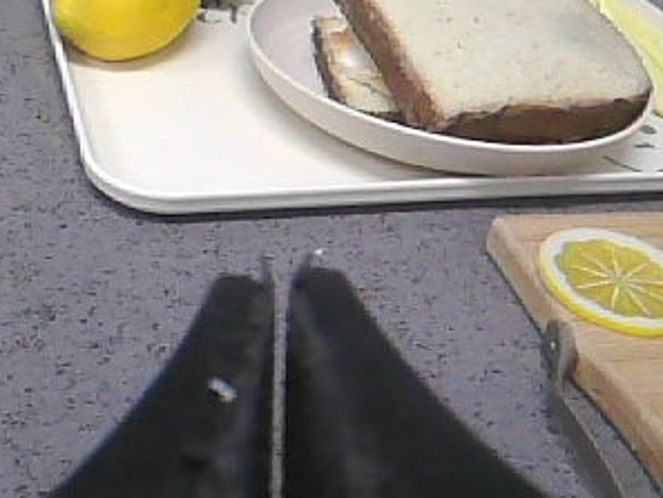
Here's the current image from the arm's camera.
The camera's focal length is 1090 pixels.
Estimate how far the spot at pixel 61,289 lies from the spot at pixel 318,371 in the physical scene. (in cm) Round it. Answer in a sentence.
The distance of the spot at pixel 318,371 from the spot at pixel 61,289 is about 30 cm.

Is the spot at pixel 94,255 nearer the camera than the spot at pixel 525,16, or is it the reverse? Answer in a sentence.
Comparing the spot at pixel 94,255 and the spot at pixel 525,16, the smaller distance from the camera belongs to the spot at pixel 94,255.

Report the depth value at the spot at pixel 257,262. (in cm) Round it. Answer in a sentence.
From the lens, the spot at pixel 257,262 is about 42 cm away.

